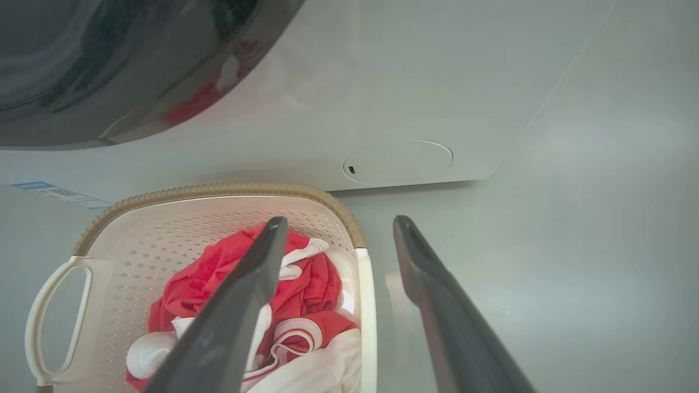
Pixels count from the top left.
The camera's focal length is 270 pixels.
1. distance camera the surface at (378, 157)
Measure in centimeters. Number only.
29.7
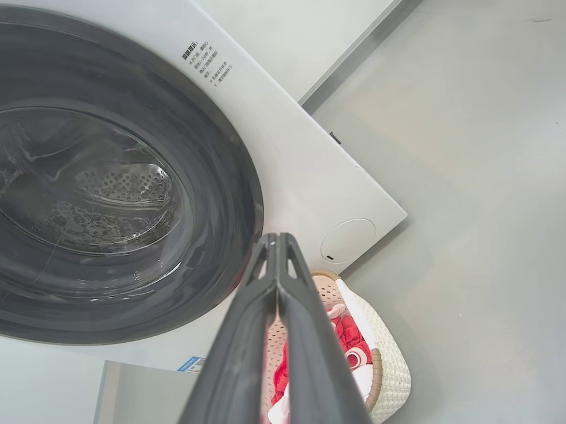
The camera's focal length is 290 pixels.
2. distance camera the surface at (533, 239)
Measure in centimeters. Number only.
41.8
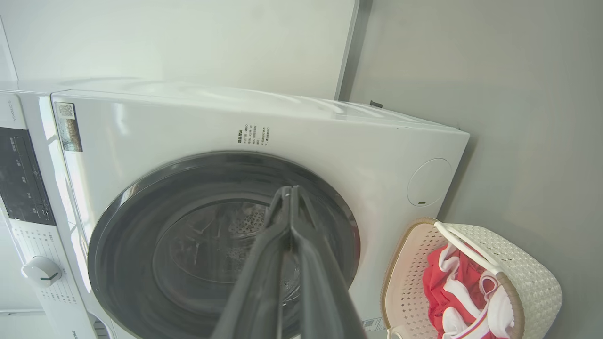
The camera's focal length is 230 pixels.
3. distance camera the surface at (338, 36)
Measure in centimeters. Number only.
92.7
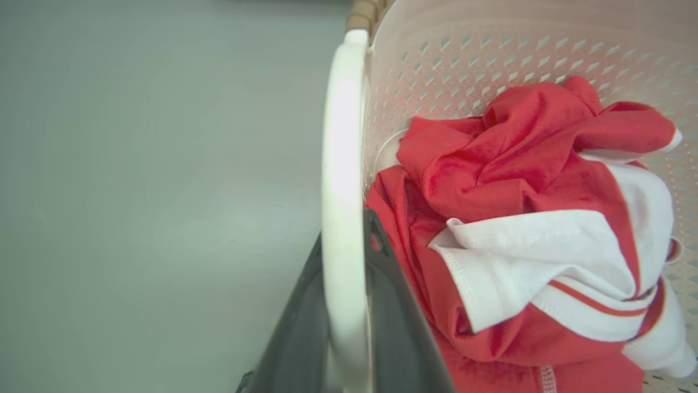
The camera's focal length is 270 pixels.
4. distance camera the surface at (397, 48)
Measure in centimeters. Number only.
15.3
